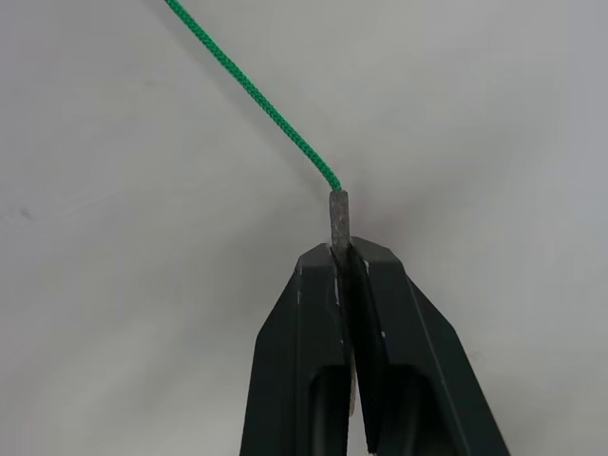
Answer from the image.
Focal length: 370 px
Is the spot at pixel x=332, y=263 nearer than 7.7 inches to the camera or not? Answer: yep
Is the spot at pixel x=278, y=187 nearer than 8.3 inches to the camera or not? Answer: yep
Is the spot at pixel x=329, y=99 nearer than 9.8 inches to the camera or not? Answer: yep
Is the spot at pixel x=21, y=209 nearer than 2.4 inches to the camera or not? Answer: nope
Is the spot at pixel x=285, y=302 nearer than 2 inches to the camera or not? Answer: nope
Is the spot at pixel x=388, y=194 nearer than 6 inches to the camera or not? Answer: yep
